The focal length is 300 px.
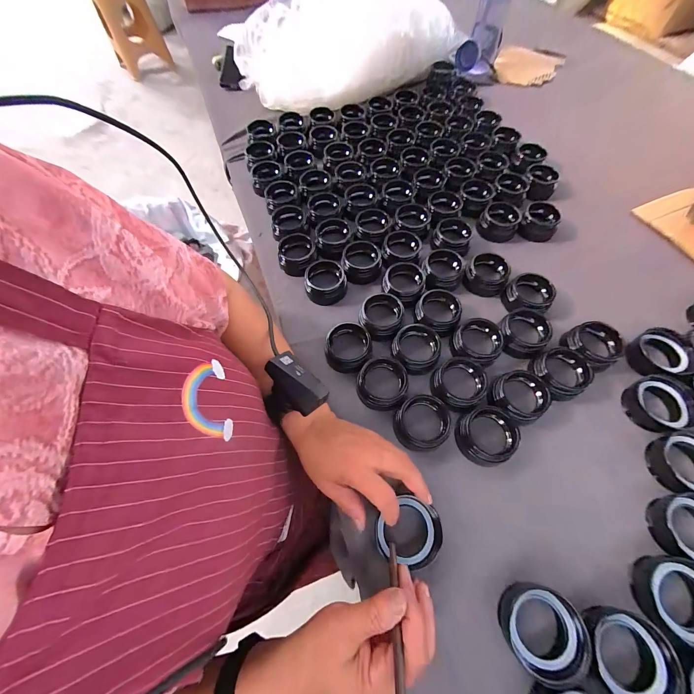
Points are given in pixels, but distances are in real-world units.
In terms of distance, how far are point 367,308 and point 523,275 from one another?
24.1 centimetres

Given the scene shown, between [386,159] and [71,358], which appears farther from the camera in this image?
[386,159]

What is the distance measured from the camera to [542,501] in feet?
1.141

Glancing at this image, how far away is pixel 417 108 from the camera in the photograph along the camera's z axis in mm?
708

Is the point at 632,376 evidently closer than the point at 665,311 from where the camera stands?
Yes

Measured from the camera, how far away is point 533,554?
32.4 centimetres

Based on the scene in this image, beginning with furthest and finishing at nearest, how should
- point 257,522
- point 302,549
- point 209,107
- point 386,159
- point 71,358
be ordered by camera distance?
1. point 209,107
2. point 386,159
3. point 302,549
4. point 257,522
5. point 71,358

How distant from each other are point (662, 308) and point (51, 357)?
0.709m

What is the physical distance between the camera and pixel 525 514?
0.342m

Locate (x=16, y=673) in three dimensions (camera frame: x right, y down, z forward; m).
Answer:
(-0.144, 0.142, 0.129)

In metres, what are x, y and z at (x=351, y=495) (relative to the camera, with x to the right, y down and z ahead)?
(0.004, 0.153, 0.306)

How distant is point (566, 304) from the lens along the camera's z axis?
452 mm

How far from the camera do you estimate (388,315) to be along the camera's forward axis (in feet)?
1.507

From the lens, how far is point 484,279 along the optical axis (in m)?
0.470

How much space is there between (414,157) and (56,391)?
67.9 centimetres

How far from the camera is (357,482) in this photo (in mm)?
290

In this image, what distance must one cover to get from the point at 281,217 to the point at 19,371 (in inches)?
18.74

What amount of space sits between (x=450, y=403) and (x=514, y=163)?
528mm

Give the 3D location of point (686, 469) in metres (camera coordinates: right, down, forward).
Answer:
(0.404, 0.147, 0.353)

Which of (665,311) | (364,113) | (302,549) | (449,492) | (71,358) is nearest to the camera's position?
(71,358)

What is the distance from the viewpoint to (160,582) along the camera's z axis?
182mm

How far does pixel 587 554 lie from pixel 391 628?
246 mm

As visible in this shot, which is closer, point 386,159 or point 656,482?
point 656,482
